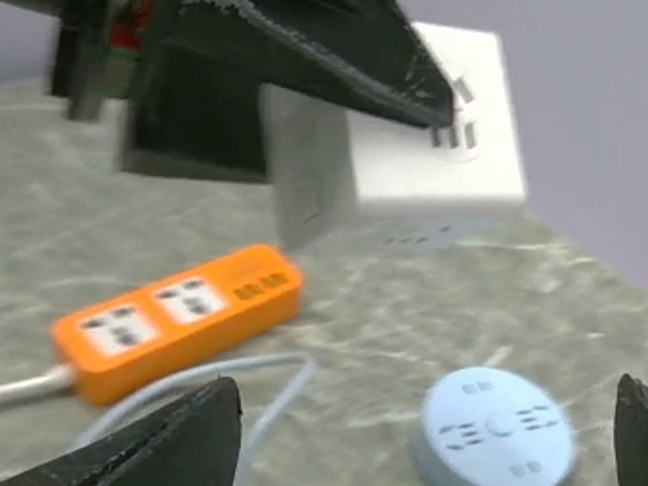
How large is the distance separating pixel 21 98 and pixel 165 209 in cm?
18.3

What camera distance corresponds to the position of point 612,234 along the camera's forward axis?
65.5cm

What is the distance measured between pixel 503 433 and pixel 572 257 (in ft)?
0.861

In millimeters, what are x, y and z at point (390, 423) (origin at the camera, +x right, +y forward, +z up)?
(44, 484, -118)

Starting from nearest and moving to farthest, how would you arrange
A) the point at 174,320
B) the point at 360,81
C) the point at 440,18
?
the point at 360,81, the point at 174,320, the point at 440,18

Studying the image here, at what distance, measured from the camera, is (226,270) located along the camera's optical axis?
0.528m

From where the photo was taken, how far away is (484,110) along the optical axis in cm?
22.9

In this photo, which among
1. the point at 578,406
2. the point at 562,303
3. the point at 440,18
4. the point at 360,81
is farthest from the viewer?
the point at 440,18

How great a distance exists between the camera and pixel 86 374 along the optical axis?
1.465 ft

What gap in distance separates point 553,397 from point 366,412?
144mm

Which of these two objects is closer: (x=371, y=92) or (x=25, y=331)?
(x=371, y=92)

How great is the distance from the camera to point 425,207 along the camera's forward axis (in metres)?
0.214

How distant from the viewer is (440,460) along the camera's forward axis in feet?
1.434

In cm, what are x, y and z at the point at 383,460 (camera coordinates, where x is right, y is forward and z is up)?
(3.7, 46.2, -13.5)

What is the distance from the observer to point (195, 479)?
12.9cm

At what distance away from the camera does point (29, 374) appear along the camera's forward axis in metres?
0.474

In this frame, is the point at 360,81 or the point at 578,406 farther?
the point at 578,406

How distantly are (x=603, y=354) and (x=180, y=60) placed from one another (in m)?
0.435

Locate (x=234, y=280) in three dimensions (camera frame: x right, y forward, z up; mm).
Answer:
(-59, 522, -26)

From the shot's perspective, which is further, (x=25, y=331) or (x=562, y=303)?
(x=562, y=303)

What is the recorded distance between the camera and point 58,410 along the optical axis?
0.456m

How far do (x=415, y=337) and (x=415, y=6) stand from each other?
1.147ft

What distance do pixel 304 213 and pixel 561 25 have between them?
0.483 meters
